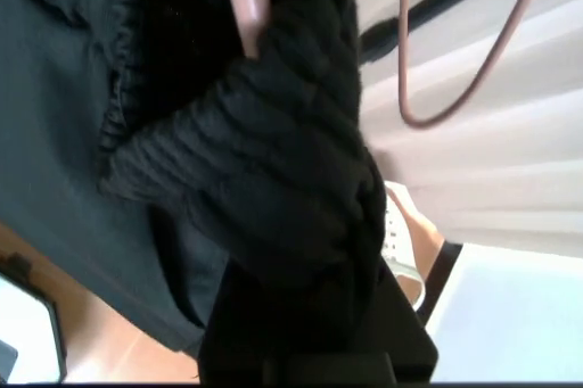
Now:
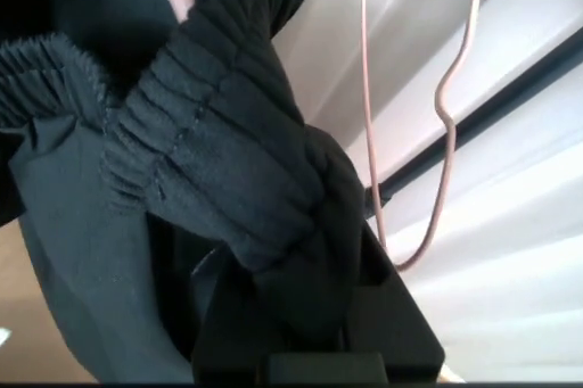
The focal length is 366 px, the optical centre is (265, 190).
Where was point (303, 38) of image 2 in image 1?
out of view
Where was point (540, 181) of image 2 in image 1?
[580, 19]
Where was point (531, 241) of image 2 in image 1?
[540, 92]
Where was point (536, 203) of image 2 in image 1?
[564, 47]
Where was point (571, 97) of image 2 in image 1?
out of view
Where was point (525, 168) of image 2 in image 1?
[568, 2]
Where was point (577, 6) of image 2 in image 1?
out of view
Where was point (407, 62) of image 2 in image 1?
out of view
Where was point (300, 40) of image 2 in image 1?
out of view
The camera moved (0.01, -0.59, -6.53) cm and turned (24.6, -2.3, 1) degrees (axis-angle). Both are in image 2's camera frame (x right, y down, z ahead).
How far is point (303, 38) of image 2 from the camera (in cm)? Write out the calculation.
In image 1: out of view, so can't triangulate
Depth ≈ 71.5 cm
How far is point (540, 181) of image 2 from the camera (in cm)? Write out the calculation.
In image 1: (580, 19)
Lens distortion: too large to triangulate
Depth ≈ 63.5 cm
